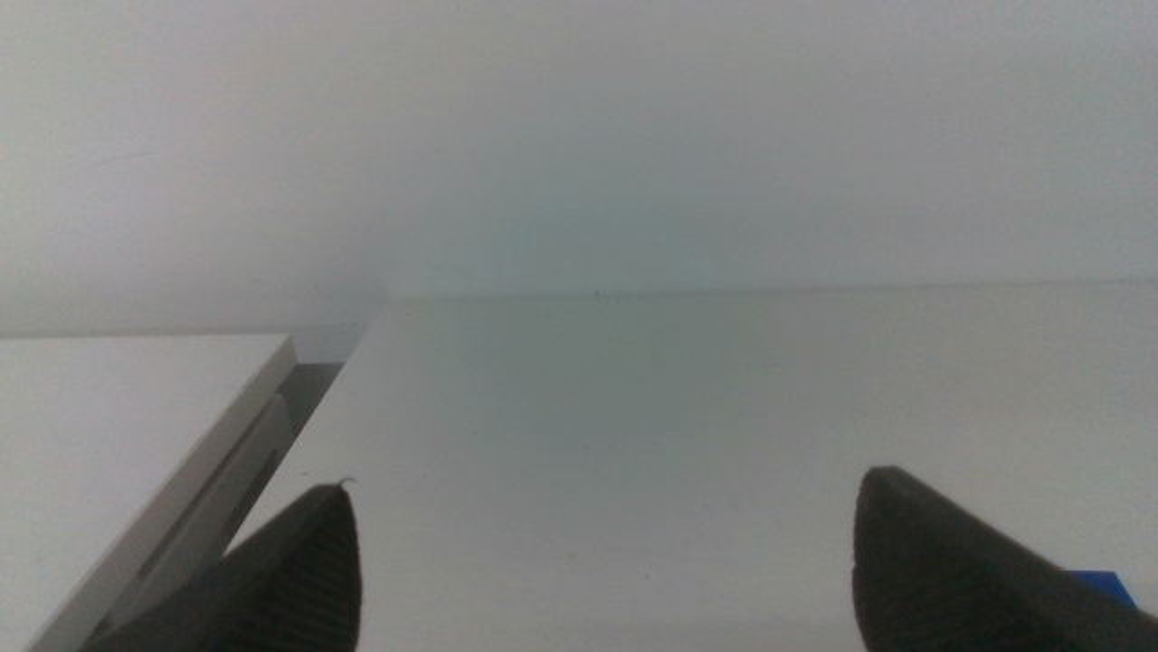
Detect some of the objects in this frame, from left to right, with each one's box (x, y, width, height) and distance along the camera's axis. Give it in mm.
1. white table: [0, 335, 295, 315], 489 mm
2. white table: [241, 284, 917, 368], 439 mm

